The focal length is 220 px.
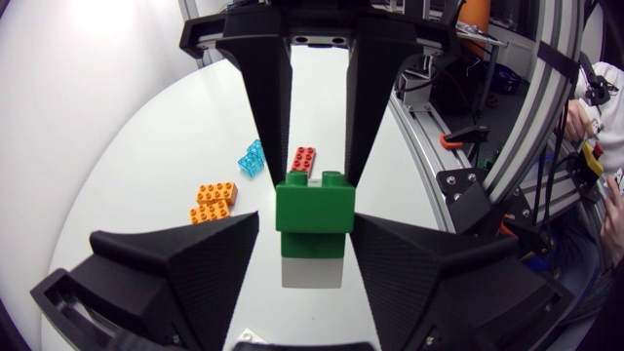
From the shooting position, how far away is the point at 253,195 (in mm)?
339

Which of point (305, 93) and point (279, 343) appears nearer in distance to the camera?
point (279, 343)

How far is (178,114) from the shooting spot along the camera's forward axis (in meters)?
0.581

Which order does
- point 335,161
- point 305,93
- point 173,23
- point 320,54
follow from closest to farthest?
point 335,161 → point 305,93 → point 320,54 → point 173,23

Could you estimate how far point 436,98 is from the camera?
150.1 cm

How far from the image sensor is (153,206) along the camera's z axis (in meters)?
0.346

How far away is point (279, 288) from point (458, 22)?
2106 mm

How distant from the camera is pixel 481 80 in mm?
1238

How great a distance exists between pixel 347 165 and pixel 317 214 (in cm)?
2.9

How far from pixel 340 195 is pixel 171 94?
2.830 ft

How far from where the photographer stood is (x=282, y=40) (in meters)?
0.090

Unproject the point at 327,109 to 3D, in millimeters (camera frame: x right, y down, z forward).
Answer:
(57, -109, 481)

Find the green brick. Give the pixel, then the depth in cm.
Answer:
(312, 207), 8.8 cm

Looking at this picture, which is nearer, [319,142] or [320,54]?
[319,142]

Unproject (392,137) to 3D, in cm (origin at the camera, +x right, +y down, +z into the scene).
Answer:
(17.0, -3.9, 39.0)

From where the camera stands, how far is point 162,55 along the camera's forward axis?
0.848 meters

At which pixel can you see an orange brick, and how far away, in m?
(216,194), 0.319 m

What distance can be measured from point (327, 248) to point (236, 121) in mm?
451

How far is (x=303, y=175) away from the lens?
93 millimetres
